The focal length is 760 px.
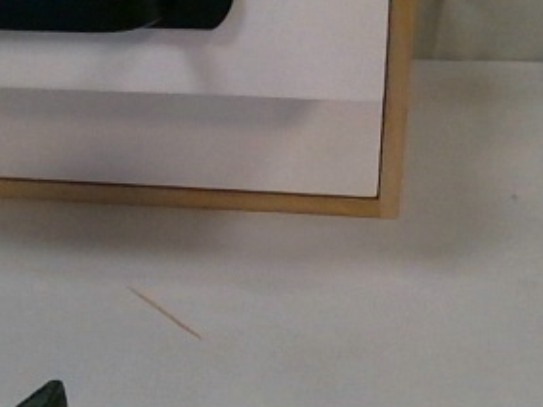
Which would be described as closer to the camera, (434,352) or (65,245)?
(434,352)

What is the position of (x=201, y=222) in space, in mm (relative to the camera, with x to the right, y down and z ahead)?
(-39, 11, 433)

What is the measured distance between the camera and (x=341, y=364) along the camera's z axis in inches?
12.88

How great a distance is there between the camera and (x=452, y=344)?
0.337 meters

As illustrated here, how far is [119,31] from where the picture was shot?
0.828 ft

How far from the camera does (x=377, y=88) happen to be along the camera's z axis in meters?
0.272

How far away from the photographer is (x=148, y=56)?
0.279m

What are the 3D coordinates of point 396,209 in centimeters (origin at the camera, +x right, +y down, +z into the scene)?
(7.1, 0.3, 42.9)

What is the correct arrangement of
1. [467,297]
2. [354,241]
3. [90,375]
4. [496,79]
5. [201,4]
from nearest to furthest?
[201,4] → [90,375] → [467,297] → [354,241] → [496,79]

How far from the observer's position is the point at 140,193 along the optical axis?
1.474ft

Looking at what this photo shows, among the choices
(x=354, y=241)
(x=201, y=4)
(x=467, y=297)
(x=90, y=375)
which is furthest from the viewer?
(x=354, y=241)

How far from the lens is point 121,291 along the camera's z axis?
379 millimetres

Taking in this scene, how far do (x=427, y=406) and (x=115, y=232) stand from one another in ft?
0.672

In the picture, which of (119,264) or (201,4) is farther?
(119,264)

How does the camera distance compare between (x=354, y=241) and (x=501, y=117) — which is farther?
(x=501, y=117)

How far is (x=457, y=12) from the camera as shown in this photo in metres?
0.639

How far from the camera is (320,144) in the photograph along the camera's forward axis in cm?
41.9

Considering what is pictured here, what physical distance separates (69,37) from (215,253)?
160 mm

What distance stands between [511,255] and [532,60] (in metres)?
0.316

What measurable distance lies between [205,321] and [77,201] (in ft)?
0.475

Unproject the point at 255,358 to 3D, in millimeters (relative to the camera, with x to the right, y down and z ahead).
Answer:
(-7, 68, 333)

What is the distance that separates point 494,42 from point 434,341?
0.389m

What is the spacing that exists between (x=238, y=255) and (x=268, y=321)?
6.0cm
